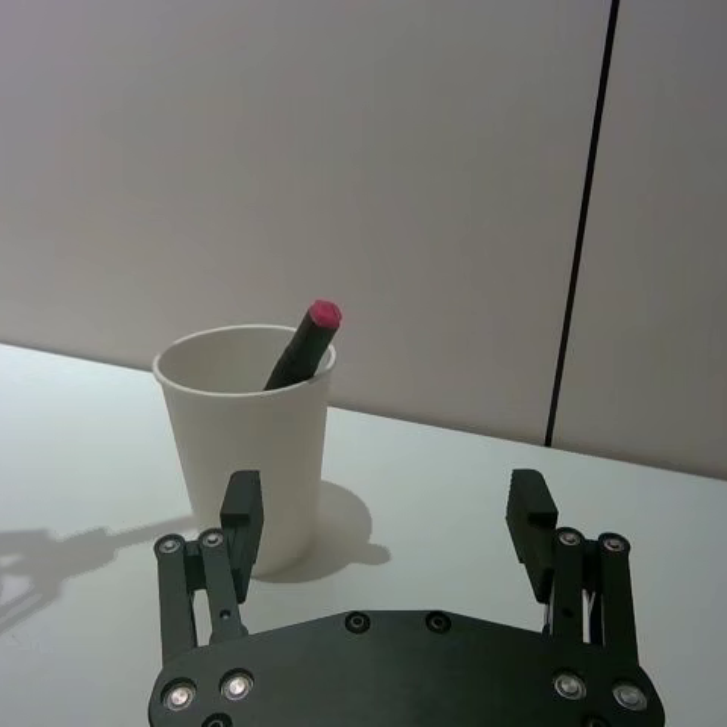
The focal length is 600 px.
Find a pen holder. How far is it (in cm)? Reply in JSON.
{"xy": [232, 424], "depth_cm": 26.2}
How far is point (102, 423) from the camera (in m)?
0.458
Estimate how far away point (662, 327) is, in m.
0.376
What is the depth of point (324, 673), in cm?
10.4
